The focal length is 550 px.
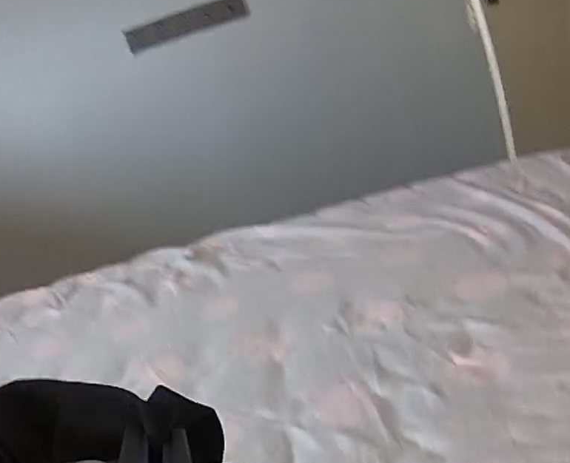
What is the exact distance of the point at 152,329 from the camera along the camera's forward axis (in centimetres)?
86.6

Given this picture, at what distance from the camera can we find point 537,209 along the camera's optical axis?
2.961 feet

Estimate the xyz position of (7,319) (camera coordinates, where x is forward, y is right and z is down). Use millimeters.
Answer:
(1101, -606, 187)

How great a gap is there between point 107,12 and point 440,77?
1167 millimetres

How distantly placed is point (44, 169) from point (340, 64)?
1.134 meters

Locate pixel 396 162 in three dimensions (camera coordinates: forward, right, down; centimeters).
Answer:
(193.5, 39.9, -24.8)

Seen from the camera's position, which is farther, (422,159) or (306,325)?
(422,159)

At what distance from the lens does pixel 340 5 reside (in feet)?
5.899

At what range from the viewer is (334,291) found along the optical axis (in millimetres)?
835

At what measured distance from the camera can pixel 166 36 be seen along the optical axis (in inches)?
72.06

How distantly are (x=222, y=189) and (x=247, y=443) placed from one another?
1486mm

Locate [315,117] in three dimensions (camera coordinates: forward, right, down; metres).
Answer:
(1.907, 0.116, -0.396)

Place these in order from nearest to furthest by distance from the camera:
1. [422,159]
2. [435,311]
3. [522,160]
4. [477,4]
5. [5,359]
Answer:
1. [435,311]
2. [5,359]
3. [522,160]
4. [477,4]
5. [422,159]

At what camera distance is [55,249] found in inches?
78.88

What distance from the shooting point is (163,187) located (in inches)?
77.24

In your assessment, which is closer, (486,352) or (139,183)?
(486,352)

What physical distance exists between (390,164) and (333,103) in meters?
0.289

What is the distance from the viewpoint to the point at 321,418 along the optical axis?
55.9cm

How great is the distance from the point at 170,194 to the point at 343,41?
825 mm

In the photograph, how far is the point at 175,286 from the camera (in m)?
1.021

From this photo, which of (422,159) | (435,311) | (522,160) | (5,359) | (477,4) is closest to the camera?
(435,311)

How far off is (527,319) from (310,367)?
0.274 m

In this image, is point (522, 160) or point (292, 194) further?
point (292, 194)
